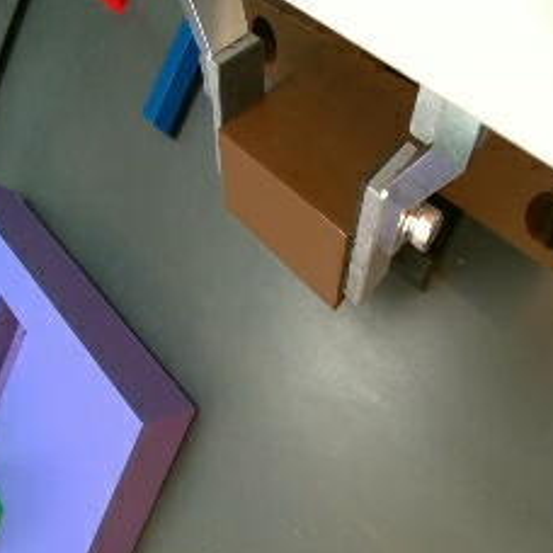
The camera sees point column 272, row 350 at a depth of 9 in.
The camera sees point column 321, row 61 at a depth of 7 in.
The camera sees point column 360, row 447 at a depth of 8 in.
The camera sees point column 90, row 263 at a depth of 11 in.
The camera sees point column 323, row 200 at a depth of 5 in.
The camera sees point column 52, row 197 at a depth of 12 in.
